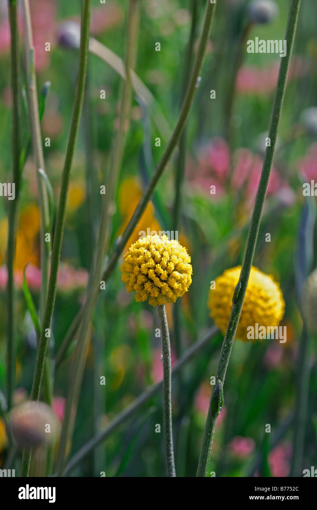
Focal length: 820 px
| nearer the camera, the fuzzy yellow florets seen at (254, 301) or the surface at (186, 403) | The fuzzy yellow florets seen at (254, 301) |
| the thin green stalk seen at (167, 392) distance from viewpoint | 0.299 m |
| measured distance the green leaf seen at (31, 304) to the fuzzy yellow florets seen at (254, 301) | 0.092 m |
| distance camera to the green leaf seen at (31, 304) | 0.337 m |
